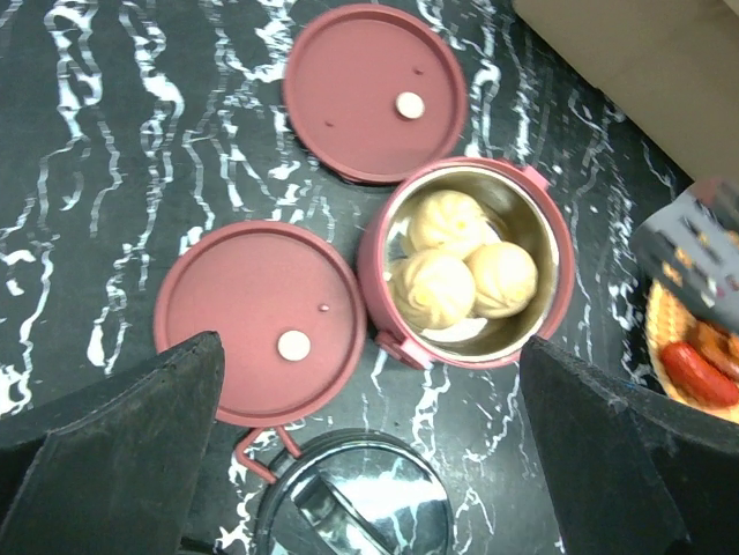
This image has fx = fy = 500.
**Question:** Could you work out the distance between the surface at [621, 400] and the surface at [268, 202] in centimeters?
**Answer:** 31.7 cm

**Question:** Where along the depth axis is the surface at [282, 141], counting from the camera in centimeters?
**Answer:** 38.0 cm

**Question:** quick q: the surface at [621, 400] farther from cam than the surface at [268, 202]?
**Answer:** no

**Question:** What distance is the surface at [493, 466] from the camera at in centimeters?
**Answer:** 39.4 cm

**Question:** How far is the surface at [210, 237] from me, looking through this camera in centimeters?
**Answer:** 35.0 cm

